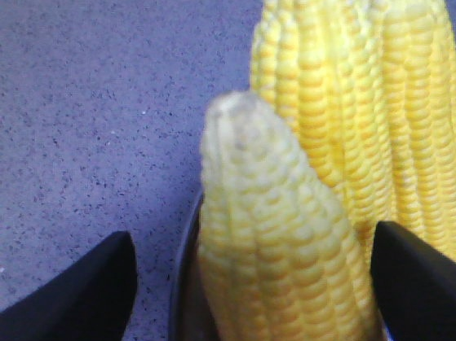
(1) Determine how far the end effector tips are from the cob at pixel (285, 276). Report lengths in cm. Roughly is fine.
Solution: 3 centimetres
